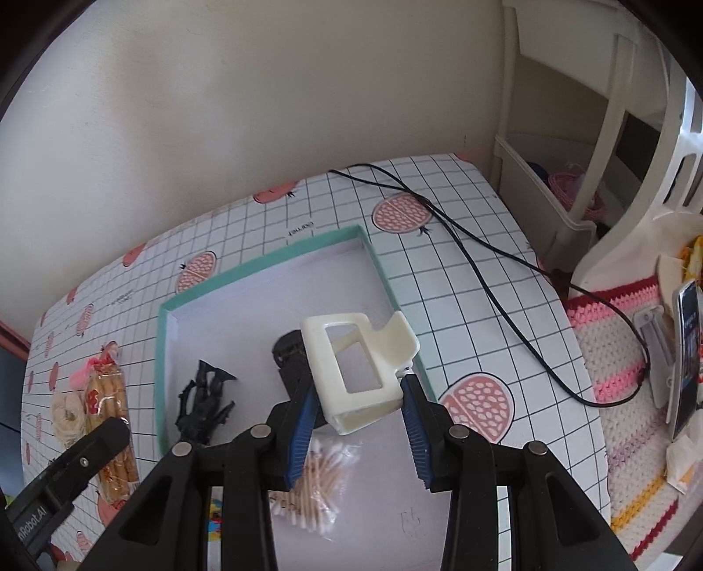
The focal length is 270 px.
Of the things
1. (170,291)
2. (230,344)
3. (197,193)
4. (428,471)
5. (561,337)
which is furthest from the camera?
(197,193)

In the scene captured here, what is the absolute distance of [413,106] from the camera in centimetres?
29.6

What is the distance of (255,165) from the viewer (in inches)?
13.68

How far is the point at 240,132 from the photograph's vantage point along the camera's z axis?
29.6 centimetres

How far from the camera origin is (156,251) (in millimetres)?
331

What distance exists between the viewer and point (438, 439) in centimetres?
7.5

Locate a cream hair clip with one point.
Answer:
(356, 374)

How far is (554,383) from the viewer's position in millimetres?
171

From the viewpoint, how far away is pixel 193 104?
235 millimetres

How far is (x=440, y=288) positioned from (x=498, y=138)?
305 millimetres

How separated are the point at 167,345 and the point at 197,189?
274mm

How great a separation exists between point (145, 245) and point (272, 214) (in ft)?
0.84

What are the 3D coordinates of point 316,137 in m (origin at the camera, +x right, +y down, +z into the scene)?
(-0.057, -0.245, 0.327)

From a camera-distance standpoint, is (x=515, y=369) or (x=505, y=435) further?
(x=515, y=369)

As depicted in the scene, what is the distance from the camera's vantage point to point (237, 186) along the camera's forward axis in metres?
0.37

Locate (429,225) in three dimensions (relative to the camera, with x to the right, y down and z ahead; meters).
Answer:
(0.075, -0.086, 0.261)

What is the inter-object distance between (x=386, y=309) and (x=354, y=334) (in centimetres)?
9.0

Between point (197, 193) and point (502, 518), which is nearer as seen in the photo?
point (502, 518)
